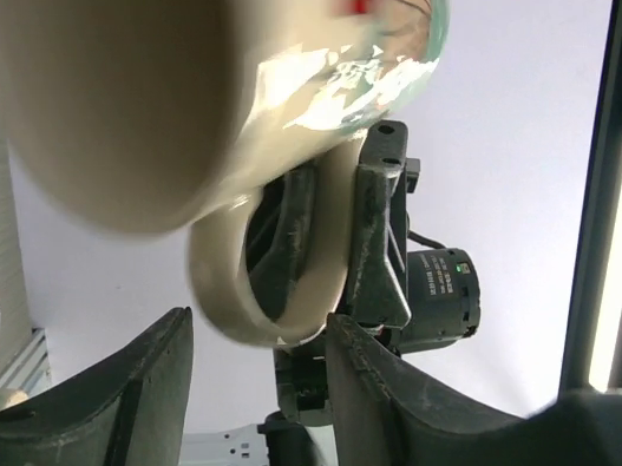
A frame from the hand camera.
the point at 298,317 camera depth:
16.7 cm
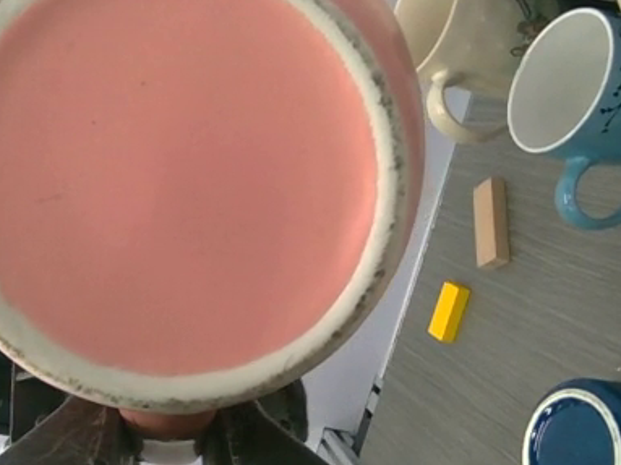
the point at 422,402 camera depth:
67.1 cm
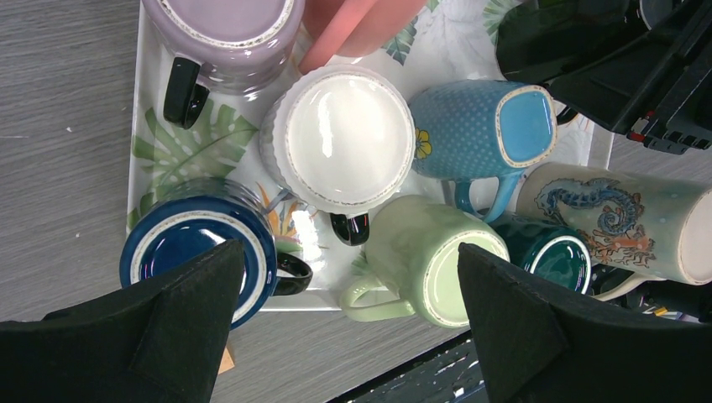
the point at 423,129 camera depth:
27.4 cm
